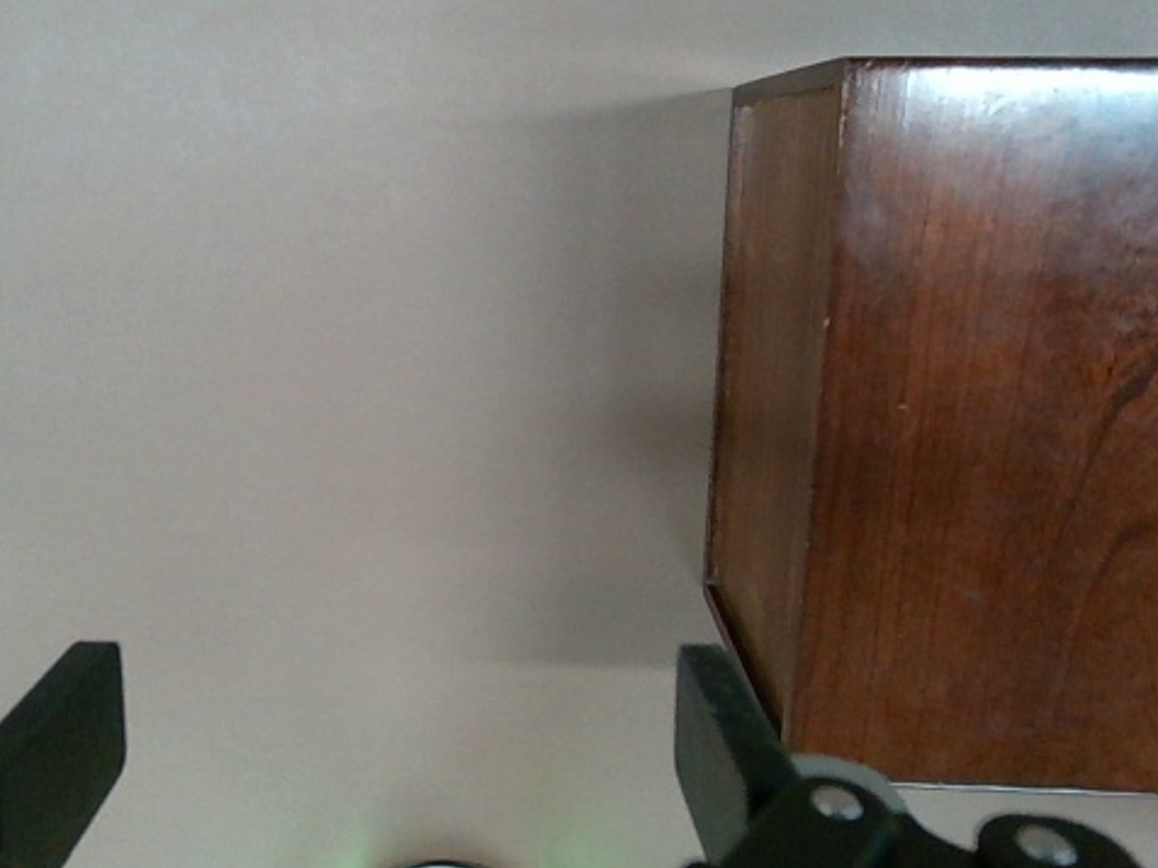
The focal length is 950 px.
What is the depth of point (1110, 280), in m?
0.405
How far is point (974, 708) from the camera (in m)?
0.447
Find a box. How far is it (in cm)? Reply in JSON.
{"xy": [986, 426], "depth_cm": 42.0}
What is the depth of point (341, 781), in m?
0.713
